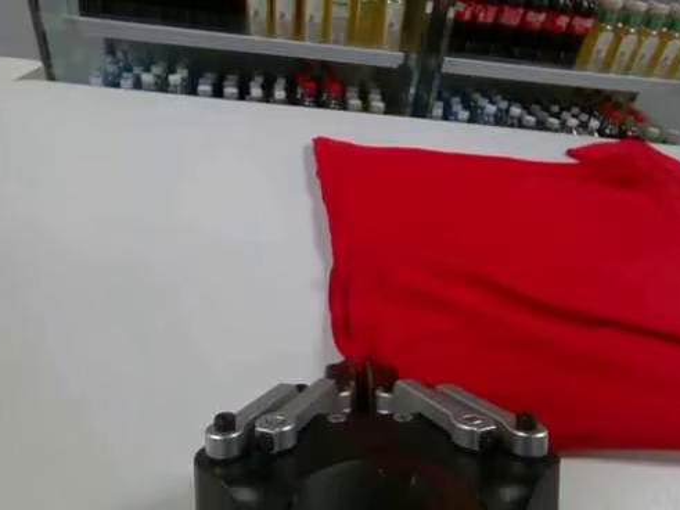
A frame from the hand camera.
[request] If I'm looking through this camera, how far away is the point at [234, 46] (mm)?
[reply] approx. 1202 mm
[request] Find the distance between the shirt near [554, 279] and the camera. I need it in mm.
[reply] approx. 333 mm
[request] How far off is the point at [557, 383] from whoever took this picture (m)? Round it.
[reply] approx. 0.25 m
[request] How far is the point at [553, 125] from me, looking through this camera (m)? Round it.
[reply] approx. 1.43 m
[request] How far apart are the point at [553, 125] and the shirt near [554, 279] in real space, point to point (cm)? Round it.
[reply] approx. 128 cm
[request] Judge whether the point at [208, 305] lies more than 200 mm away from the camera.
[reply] yes
